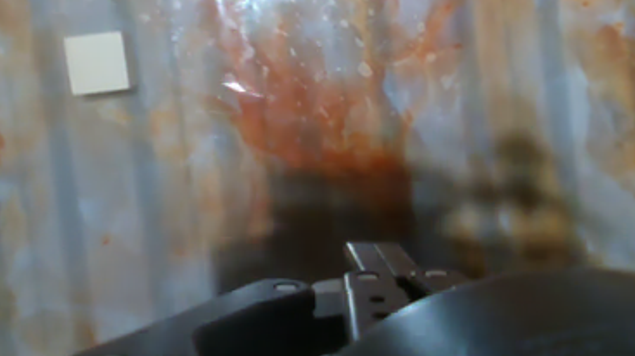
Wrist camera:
The z-distance from the camera to the small block is 16 inches.
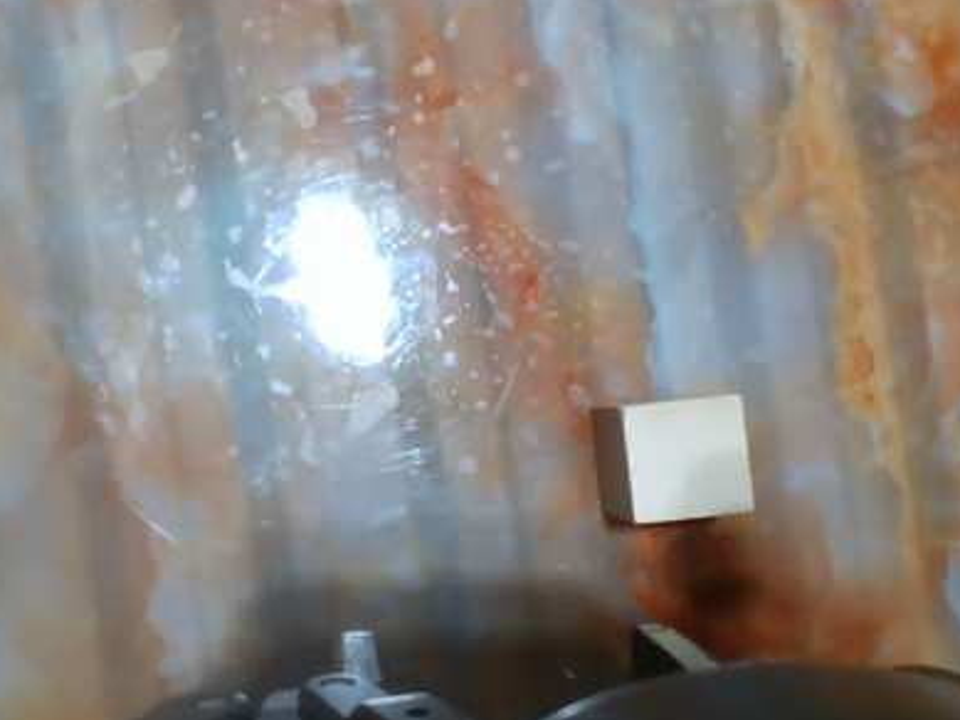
The z-distance from the camera to the block is 12 inches.
